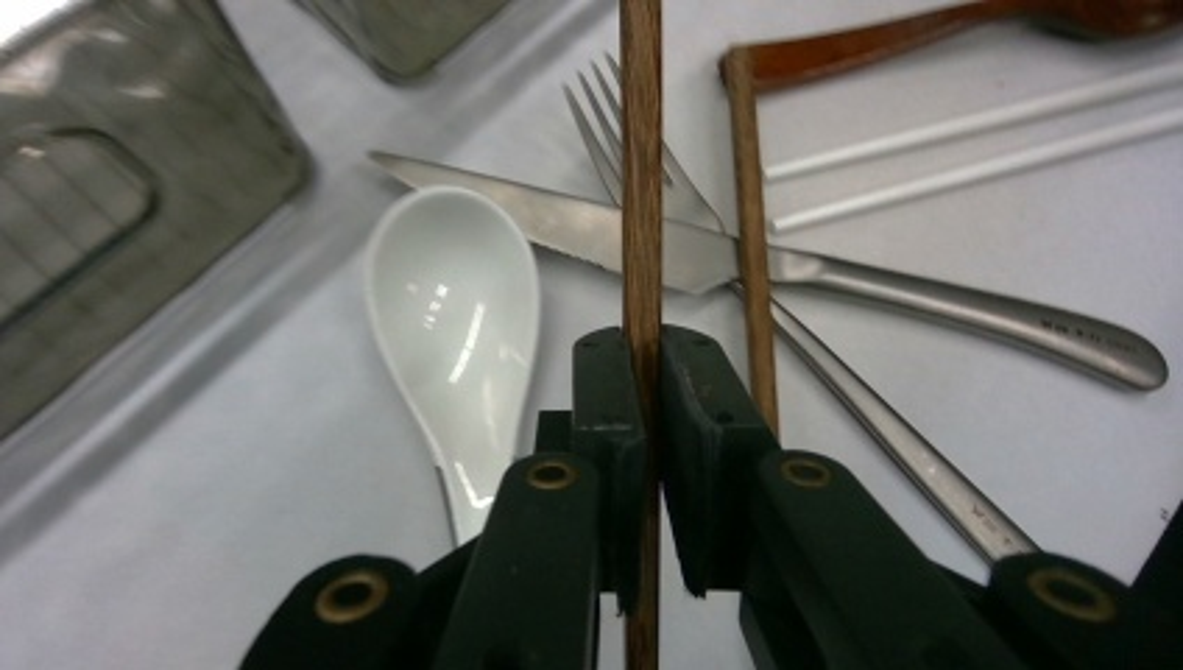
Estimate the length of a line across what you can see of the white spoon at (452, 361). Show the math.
Real size ~ 3.7 cm
Edges: (396, 382), (538, 331)
Size in pixels = sqrt((538 - 396)**2 + (382 - 331)**2) = 151 px
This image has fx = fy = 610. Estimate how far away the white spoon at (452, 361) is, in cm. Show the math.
Distance from the camera = focal length * real size / size in pixels = 610 * 3.7 / 151 = 14.9 cm
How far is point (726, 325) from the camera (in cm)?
17.1
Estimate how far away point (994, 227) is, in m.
0.187
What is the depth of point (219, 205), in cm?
14.7
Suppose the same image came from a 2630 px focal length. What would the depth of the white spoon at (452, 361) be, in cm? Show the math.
Distance from the camera = focal length * real size / size in pixels = 2630 * 3.7 / 151 = 64.4 cm
